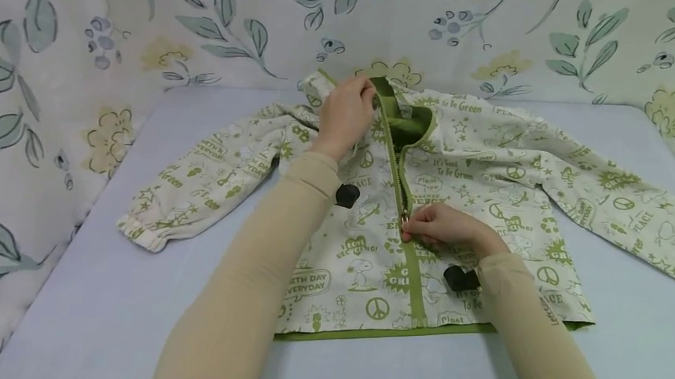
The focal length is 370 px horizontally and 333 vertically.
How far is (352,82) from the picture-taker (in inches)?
19.15

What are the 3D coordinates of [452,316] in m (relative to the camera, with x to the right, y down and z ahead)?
(0.152, 0.186, 0.484)

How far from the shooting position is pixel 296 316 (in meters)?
0.49

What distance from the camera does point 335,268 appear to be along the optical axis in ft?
1.76

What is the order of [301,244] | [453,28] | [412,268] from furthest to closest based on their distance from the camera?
1. [453,28]
2. [412,268]
3. [301,244]

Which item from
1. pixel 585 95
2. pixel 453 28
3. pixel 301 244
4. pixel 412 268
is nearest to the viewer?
pixel 301 244

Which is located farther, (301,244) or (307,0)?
(307,0)

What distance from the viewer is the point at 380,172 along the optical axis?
553 mm

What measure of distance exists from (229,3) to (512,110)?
50.0 centimetres

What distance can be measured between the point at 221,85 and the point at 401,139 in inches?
16.12

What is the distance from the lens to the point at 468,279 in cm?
48.4

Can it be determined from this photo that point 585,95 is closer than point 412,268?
No

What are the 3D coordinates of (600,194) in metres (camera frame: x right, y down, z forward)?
(0.449, 0.013, 0.571)

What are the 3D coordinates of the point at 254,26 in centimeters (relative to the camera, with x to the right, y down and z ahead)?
(-14.1, -31.2, 63.7)

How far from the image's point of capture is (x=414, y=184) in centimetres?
57.9

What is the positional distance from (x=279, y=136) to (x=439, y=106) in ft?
0.91

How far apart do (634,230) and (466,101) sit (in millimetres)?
358

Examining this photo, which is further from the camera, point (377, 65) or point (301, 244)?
point (377, 65)

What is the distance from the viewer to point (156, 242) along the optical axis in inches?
22.42

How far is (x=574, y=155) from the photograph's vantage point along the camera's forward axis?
57.9 cm

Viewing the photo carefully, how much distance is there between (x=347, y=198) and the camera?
47.2 cm

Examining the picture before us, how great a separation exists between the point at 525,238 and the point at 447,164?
18.1 centimetres

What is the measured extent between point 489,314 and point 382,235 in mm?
182
